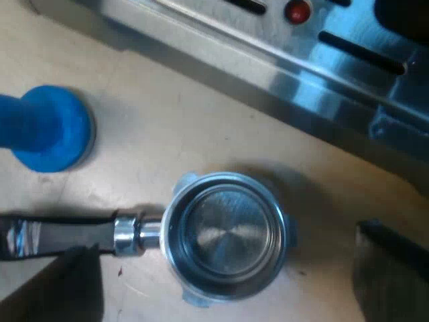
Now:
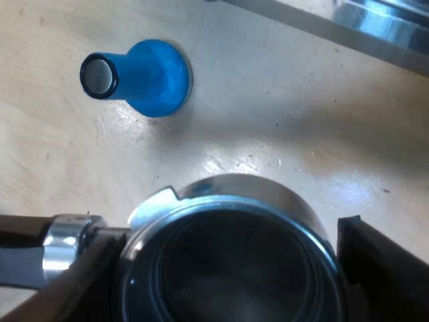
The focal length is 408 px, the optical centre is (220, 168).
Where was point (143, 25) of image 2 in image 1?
[44, 69]
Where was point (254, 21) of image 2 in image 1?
[168, 78]
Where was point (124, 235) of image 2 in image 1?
on the gripper
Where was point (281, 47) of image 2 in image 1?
[195, 107]
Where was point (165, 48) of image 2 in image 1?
[66, 96]
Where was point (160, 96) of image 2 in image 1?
[52, 147]
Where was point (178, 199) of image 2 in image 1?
moved
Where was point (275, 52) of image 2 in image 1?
[188, 112]
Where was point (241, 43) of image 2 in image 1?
[152, 100]
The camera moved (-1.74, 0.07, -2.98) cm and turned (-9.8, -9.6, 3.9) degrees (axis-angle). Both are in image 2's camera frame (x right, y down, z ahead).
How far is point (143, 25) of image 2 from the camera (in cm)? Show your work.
Match in image 1: (44, 69)
Lens distortion: small
Corrected for the turn = (44, 69) rotated by (9.8, 9.6, -3.9) degrees = (105, 10)
Shift in x = 105 − 143 = -38 px
Pixels from centre = 105 − 220 = -115 px
Depth = (focal length × move right − pixels from centre × move ahead) / shift = (408 × (-1.74) − (-115) × (-2.98)) / (-38) = (-709.92 − 342.7) / (-38) = -1052.62 / (-38) = 27.7 cm
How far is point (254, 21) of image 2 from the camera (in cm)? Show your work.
Match in image 1: (168, 78)
Lens distortion: small
Corrected for the turn = (168, 78) rotated by (9.8, 9.6, -3.9) degrees = (227, 4)
Shift in x = 227 − 254 = -27 px
Pixels from centre = 227 − 220 = 7 px
Depth = (focal length × move right − pixels from centre × move ahead) / shift = (408 × (-1.74) − 7 × (-2.98)) / (-27) = (-709.92 − (-20.86)) / (-27) = -689.06 / (-27) = 25.5 cm
